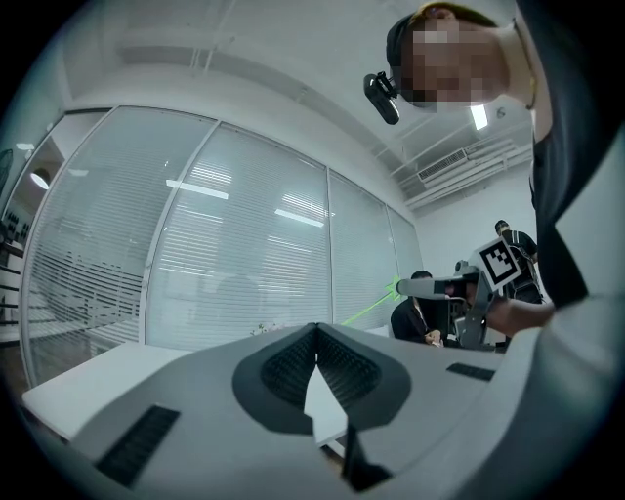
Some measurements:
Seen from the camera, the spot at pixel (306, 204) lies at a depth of 113 centimetres.
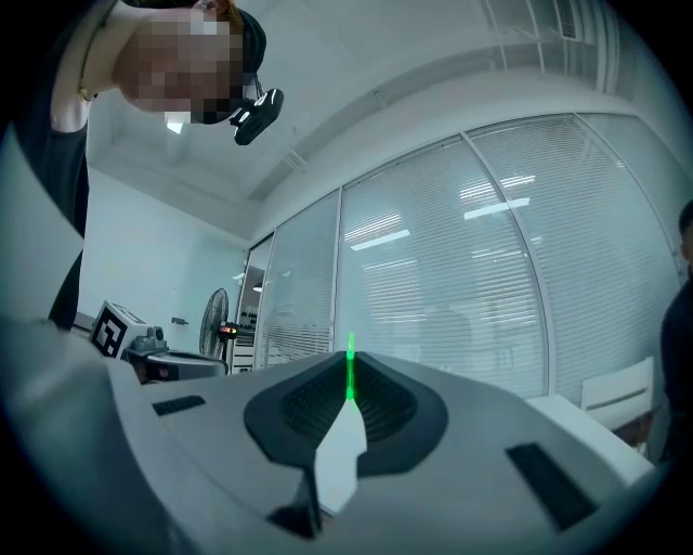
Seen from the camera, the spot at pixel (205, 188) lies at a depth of 201 centimetres.
